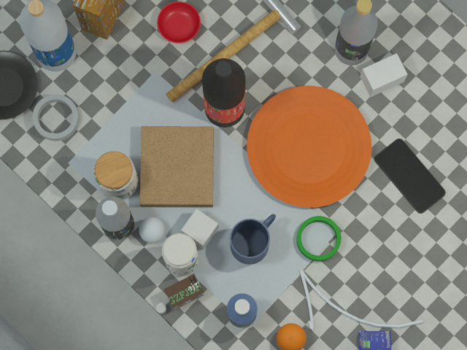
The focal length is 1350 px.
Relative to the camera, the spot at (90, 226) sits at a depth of 2.88 meters.
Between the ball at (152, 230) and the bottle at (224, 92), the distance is 0.35 meters.
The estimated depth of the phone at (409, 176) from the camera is 2.89 meters.
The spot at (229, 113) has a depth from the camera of 2.80 meters.
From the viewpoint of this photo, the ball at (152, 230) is 2.82 meters away.
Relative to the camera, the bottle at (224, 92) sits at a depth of 2.68 meters.
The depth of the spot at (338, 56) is 2.93 meters.
